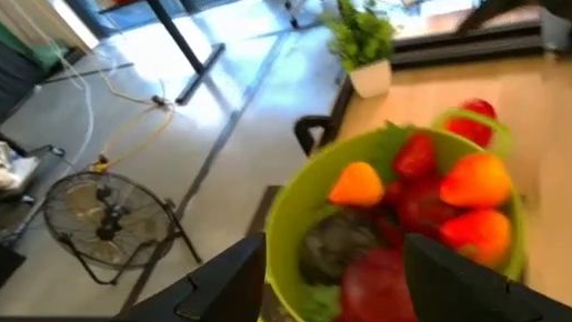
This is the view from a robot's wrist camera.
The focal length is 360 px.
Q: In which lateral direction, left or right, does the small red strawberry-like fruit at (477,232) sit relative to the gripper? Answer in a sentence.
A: To bring the tool in line with the small red strawberry-like fruit at (477,232), nudge it right.
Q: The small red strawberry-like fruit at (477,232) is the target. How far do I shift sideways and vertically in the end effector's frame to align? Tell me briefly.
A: Go 84 mm right and 34 mm down.
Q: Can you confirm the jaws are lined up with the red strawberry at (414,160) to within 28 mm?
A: nope
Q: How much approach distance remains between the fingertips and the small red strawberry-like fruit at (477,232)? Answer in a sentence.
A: The fingertips would draw level with the small red strawberry-like fruit at (477,232) after a forward move of 75 mm.
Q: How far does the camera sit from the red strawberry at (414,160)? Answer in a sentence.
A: Looking through the camera, the red strawberry at (414,160) is about 235 mm away.
